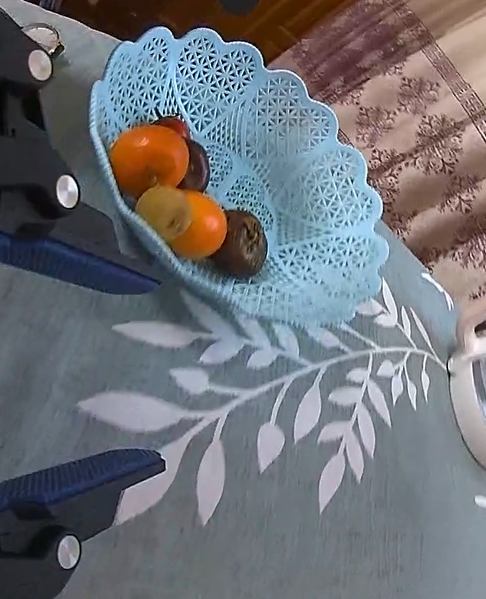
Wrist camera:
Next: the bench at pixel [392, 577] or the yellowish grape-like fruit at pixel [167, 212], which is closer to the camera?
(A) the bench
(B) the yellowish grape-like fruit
(B)
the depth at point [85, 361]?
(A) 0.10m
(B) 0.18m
(B)
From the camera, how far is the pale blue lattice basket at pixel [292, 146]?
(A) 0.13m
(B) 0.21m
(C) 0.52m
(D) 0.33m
(D)
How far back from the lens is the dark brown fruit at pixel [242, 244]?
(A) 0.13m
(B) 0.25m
(B)
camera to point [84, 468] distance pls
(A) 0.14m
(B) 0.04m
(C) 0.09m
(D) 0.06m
(C)
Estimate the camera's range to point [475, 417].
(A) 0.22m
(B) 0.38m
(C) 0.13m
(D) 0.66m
(B)
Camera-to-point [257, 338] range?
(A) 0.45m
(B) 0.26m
(B)
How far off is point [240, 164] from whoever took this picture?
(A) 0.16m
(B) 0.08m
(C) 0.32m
(C)
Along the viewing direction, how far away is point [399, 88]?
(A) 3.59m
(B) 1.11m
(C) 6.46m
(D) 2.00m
(B)
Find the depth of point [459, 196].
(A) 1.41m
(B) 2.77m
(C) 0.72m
(C)
